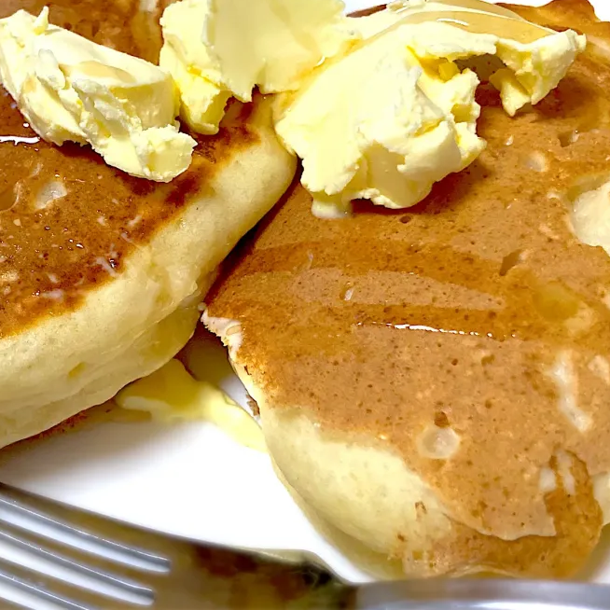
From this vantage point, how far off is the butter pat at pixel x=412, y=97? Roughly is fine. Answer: 0.17 m from the camera.
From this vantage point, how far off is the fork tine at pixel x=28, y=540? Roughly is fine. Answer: 0.17 m from the camera.
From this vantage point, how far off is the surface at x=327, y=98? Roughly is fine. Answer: 0.18 m from the camera.
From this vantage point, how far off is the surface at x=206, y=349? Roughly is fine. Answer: 0.19 m from the camera.
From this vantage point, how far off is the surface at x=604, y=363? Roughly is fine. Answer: 0.16 m from the camera.
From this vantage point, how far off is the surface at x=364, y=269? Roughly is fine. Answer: 0.17 m from the camera.
